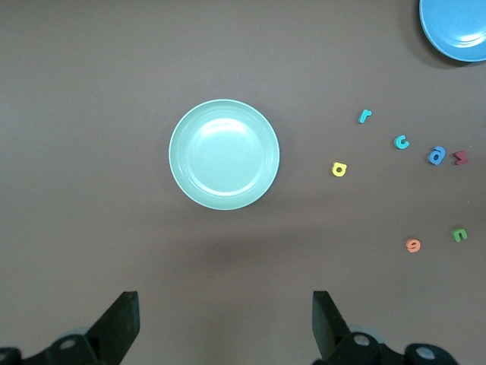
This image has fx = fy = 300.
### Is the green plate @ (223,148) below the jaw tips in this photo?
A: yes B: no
B

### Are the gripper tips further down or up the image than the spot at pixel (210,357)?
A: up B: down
A

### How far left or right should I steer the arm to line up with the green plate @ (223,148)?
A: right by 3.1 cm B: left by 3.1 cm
B

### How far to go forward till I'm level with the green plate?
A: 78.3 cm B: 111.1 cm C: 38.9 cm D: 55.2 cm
C

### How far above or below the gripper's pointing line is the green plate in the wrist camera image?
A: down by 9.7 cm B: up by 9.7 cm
B

